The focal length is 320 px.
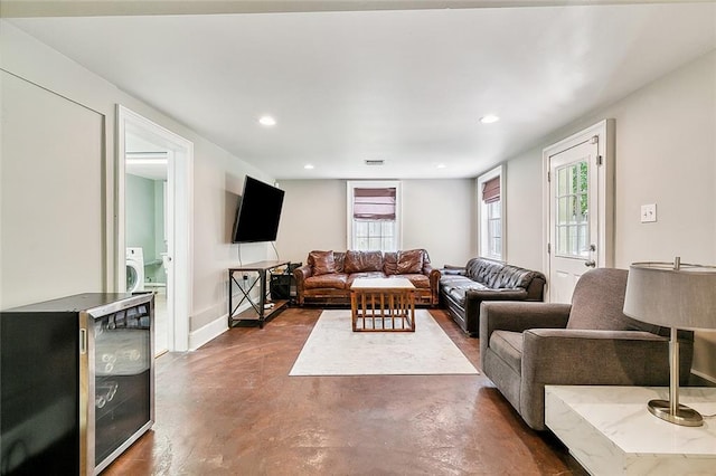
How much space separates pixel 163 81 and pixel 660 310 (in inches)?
119

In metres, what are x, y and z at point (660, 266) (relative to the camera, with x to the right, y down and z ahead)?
(1.60, 0.15, 1.68)

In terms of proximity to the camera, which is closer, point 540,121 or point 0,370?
point 0,370

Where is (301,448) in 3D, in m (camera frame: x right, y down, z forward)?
(-0.31, 1.16, 1.75)

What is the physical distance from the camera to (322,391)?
7.83 ft

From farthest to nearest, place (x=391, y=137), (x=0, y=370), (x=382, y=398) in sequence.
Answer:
(x=391, y=137), (x=382, y=398), (x=0, y=370)

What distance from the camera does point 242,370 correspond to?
2.78m

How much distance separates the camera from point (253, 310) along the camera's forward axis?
4.62 meters

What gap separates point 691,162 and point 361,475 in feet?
8.57

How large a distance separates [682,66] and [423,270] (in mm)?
4116

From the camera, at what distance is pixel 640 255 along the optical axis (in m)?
2.33

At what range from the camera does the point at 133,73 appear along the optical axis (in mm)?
2053

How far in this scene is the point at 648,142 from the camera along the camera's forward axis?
2248mm

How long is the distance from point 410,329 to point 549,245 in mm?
1828

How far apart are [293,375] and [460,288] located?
2.50 meters

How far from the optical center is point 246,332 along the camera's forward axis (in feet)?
12.7

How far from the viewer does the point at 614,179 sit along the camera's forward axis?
2.58m

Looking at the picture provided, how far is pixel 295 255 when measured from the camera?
625 cm

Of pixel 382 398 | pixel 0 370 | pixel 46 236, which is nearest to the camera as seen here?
pixel 0 370

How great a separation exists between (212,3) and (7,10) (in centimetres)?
78

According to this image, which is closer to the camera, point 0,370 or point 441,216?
point 0,370

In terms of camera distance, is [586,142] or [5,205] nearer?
[5,205]

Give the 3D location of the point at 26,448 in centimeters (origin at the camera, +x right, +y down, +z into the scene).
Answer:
(-151, 96, 145)
